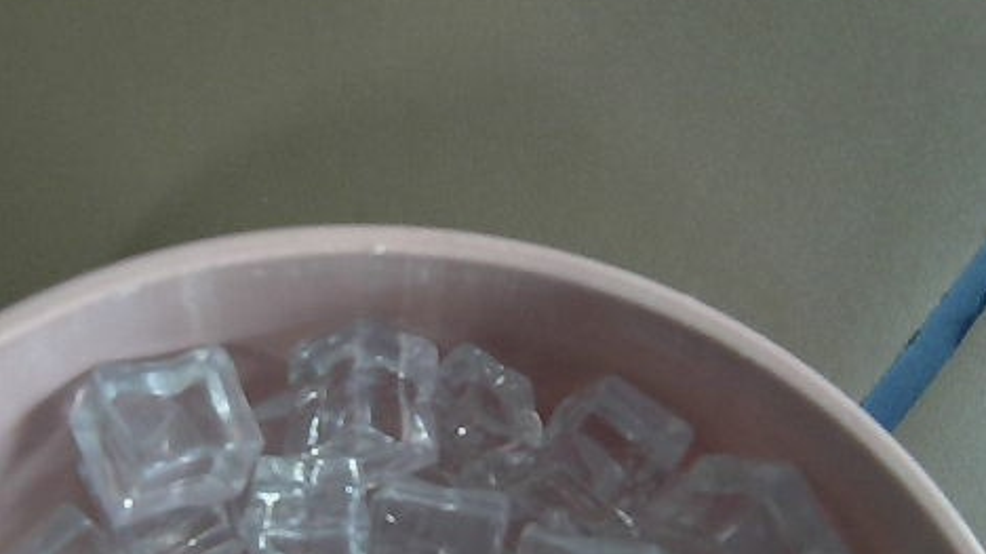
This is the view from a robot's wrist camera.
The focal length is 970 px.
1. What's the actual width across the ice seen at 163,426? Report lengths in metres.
0.030 m.
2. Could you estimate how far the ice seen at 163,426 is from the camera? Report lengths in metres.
0.163 m.
